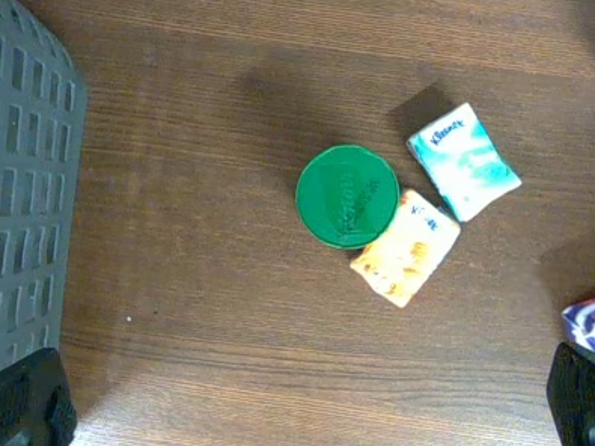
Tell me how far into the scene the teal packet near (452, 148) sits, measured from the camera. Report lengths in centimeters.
Depth: 36.1 cm.
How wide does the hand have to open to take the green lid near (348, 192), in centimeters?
Approximately 6.4 cm.
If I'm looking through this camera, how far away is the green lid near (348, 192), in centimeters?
Roughly 31.0 cm from the viewpoint.
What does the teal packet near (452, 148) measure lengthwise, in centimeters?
Best guess, 7.2 cm.
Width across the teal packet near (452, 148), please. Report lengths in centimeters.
Close to 5.0 cm.
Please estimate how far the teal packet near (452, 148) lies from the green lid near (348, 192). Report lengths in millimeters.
It comes to 101 mm.
